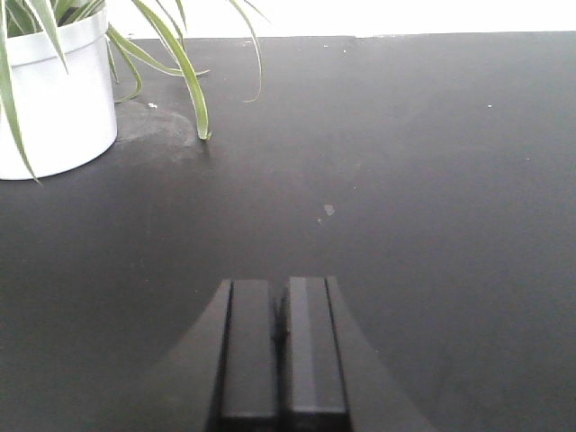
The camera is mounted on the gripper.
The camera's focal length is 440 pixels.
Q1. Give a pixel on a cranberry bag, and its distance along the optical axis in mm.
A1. Not in this picture

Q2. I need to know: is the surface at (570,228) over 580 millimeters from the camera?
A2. Nope

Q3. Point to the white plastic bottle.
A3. No white plastic bottle visible

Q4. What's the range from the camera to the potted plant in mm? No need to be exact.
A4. Approximately 376 millimeters

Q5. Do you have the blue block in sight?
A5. Nope

